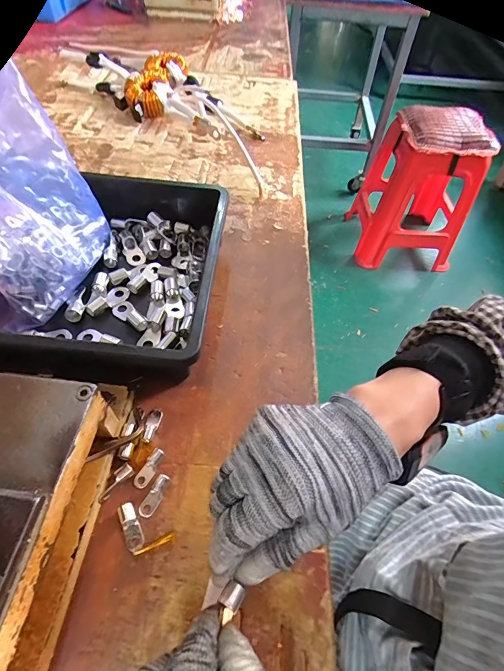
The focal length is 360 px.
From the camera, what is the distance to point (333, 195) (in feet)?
5.45

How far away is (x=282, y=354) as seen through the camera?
37.6cm

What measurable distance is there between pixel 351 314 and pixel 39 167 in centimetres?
113.2

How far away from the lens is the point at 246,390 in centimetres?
34.8

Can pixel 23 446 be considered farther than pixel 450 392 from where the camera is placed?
No

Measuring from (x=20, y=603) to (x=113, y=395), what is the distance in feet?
0.52

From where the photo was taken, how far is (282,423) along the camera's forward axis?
0.21 metres

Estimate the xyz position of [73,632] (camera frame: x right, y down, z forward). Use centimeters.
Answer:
(-11.9, 19.7, 23.9)

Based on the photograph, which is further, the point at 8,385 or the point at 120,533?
the point at 120,533

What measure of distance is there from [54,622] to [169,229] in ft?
1.30

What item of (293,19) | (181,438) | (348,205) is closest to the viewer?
(181,438)

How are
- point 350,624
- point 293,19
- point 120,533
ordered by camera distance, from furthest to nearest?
point 293,19 → point 350,624 → point 120,533

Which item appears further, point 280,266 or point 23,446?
point 280,266

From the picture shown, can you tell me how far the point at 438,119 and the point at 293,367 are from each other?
1146 millimetres

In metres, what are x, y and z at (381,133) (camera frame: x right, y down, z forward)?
(0.494, -0.769, 1.370)

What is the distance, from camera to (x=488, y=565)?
24.6 centimetres

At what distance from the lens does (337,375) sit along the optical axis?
1199 mm

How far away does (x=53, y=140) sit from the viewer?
35.7 cm

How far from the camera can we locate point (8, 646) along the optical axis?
0.603ft

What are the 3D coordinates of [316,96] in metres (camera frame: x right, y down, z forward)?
(0.329, -1.216, 1.831)

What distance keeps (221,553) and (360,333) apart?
3.866 ft

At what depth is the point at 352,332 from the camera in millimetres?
1282

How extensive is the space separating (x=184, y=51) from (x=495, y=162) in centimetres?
157.2
